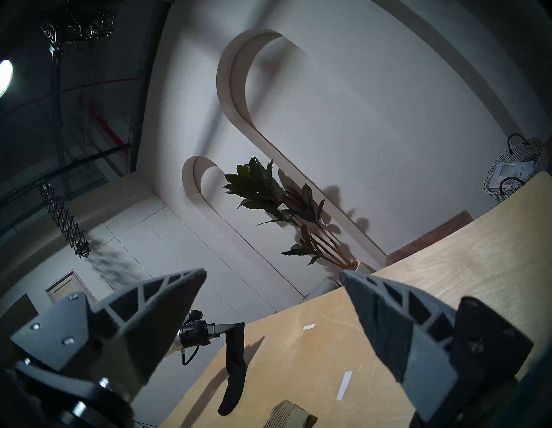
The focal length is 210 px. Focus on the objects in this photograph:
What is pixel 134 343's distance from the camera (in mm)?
64

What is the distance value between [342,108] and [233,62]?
1.047 metres

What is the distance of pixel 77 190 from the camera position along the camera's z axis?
159.52 inches

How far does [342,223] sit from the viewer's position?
1808 millimetres

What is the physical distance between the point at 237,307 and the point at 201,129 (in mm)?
2146

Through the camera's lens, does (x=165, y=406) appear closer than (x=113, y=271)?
Yes

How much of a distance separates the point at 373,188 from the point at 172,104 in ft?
6.905

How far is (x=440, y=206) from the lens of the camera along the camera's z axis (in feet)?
4.759

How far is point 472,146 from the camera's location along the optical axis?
104.5 cm

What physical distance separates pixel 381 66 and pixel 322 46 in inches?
15.54

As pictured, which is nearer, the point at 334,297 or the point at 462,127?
the point at 334,297

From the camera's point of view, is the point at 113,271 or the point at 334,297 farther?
the point at 113,271

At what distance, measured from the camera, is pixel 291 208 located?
176.8cm

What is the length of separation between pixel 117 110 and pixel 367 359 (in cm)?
519.0

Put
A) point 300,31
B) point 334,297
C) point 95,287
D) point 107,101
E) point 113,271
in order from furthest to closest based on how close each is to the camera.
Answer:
point 107,101
point 113,271
point 95,287
point 300,31
point 334,297

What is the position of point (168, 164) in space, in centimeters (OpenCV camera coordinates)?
(-129.6, -60.7, 252.4)

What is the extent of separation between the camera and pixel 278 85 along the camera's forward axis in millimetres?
1638

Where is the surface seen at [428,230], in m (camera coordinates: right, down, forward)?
(1.263, 0.136, 1.578)

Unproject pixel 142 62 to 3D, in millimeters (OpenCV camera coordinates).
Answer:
(-1354, -1572, 1866)

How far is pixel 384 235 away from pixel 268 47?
1.849 metres

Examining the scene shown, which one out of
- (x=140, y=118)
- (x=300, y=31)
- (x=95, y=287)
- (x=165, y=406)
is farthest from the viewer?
(x=140, y=118)

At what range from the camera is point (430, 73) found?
3.235ft

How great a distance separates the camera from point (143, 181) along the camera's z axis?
293.2 centimetres
